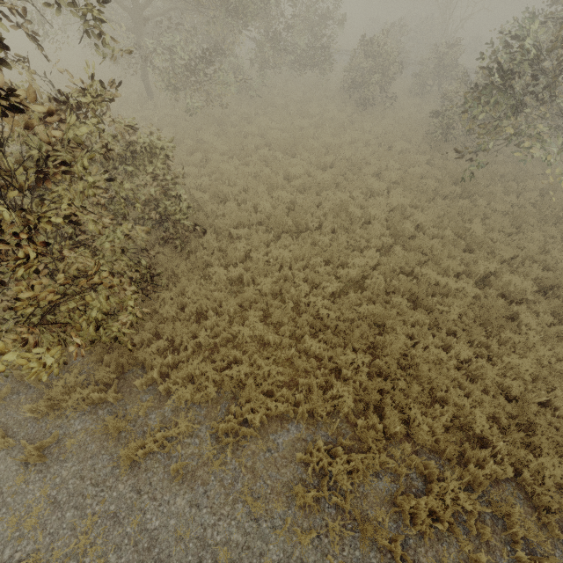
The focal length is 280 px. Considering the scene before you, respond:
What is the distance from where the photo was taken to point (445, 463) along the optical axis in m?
5.39

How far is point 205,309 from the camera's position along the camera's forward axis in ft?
22.6

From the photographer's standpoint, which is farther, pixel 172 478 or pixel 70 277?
pixel 172 478

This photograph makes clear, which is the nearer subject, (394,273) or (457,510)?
(457,510)

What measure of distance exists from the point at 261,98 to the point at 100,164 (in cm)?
1357

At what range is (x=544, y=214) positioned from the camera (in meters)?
11.0

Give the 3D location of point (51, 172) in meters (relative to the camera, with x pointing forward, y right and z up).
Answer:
(3.33, -2.72, 1.28)

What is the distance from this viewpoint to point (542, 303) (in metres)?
7.93

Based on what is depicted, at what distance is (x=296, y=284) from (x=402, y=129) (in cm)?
1327

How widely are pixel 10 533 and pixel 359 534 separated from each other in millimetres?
5335

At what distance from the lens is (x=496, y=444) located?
18.2ft

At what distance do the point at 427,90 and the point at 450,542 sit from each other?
79.1 feet

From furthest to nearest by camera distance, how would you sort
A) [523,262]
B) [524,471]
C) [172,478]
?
[523,262], [524,471], [172,478]

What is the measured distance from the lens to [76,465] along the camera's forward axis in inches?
190

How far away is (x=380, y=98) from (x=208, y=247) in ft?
54.5

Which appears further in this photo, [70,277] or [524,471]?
[524,471]

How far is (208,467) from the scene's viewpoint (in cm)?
496

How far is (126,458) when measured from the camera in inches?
185

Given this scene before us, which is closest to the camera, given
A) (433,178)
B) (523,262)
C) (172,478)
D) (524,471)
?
(172,478)

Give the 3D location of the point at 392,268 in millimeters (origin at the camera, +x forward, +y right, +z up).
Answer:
(8688, 3434, 394)

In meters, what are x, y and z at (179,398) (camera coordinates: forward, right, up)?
(5.53, -2.01, -2.29)
